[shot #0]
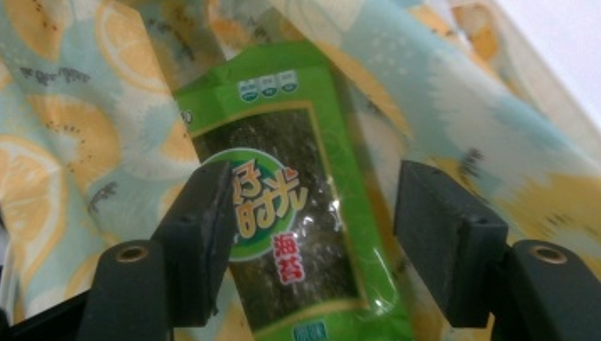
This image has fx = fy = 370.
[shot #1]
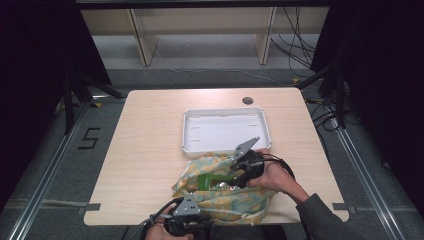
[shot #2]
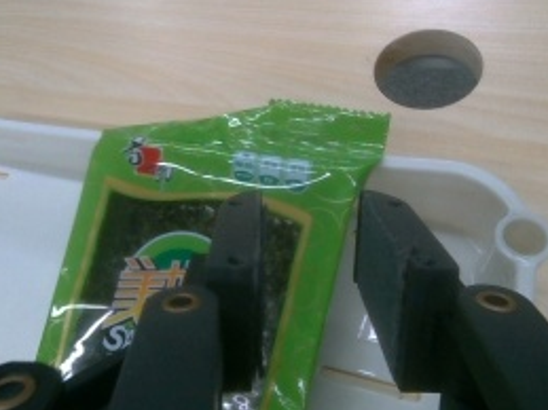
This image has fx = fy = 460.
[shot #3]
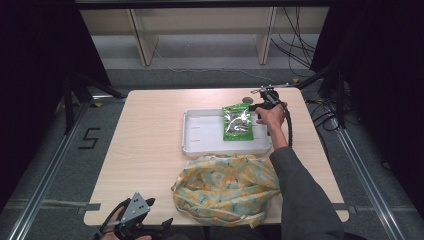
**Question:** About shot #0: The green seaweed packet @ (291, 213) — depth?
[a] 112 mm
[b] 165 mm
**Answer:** b

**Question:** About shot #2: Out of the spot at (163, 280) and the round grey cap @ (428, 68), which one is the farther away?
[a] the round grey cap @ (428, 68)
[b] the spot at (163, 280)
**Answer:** a

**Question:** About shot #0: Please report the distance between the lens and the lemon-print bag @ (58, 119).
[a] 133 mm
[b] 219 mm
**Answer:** a

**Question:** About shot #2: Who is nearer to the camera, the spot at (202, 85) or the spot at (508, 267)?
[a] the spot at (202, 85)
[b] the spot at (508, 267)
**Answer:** b

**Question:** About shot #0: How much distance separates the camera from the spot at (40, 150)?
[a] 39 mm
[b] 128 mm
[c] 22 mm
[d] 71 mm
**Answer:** b

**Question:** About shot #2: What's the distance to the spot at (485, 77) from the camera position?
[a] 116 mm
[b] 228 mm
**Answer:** b

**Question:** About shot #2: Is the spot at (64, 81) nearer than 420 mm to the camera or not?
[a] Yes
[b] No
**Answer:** a

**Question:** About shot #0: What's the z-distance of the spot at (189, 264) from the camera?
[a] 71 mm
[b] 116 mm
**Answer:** a

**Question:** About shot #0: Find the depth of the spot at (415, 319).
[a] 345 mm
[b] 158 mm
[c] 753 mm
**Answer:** b

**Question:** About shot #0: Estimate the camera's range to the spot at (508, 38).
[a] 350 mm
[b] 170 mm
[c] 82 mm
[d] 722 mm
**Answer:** b

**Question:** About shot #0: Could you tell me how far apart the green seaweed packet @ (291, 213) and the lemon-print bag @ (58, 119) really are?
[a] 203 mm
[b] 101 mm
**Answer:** b

